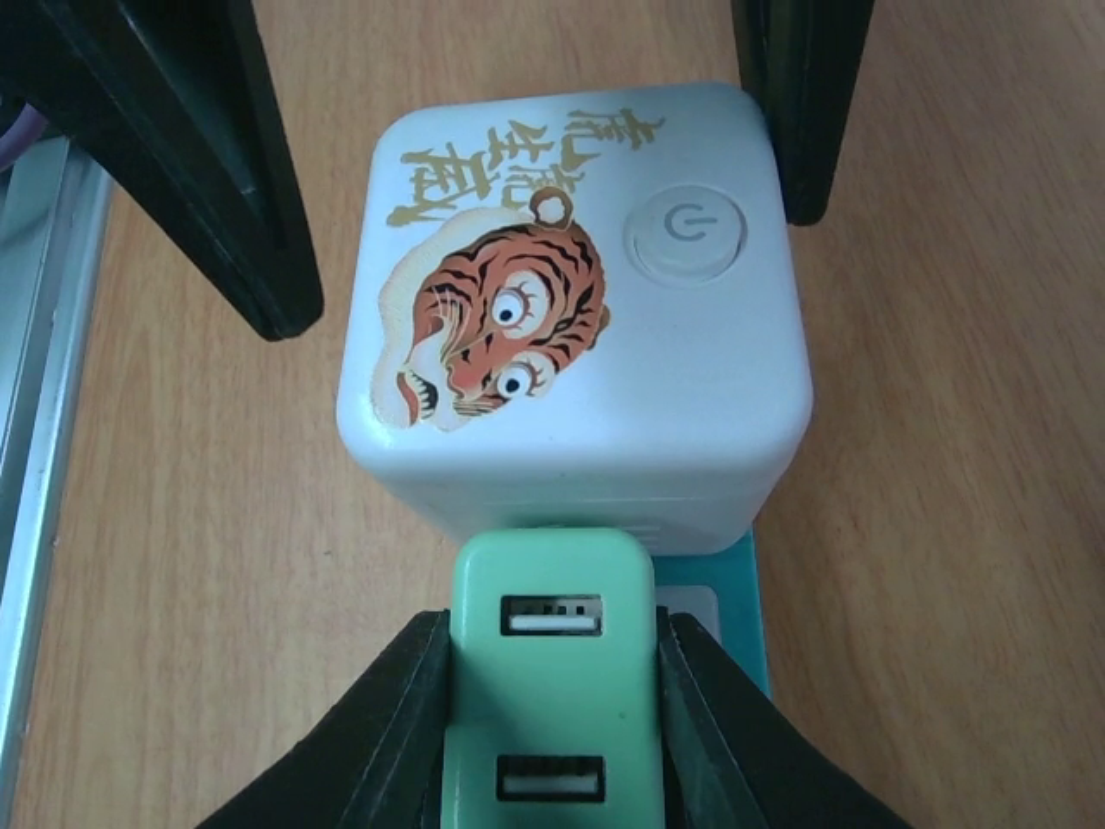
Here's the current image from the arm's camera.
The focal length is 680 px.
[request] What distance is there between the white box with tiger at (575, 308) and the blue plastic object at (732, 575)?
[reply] Roughly 0.067 m.
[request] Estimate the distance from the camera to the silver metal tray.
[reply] Roughly 0.237 m.
